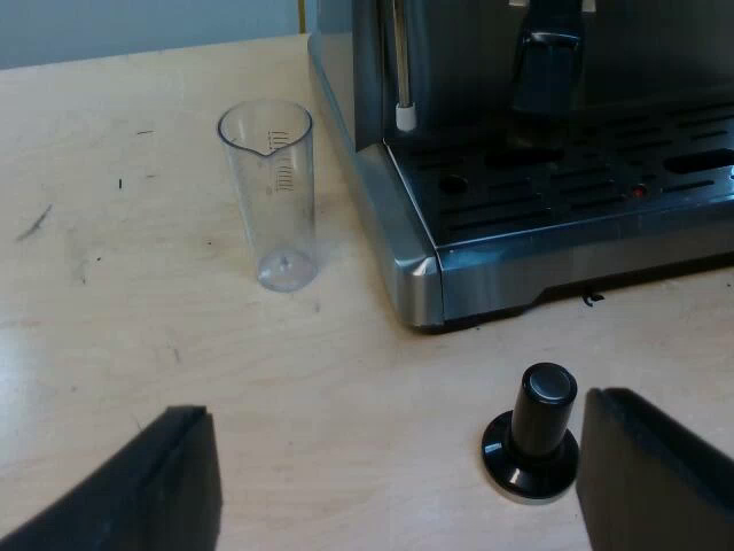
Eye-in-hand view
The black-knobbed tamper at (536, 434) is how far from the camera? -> 12.8 in
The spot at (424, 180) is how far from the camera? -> 17.1 in
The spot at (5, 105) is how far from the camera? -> 23.6 in
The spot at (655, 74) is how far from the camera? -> 19.1 in
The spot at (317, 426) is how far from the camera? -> 14.8 in
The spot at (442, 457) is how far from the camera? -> 14.3 in
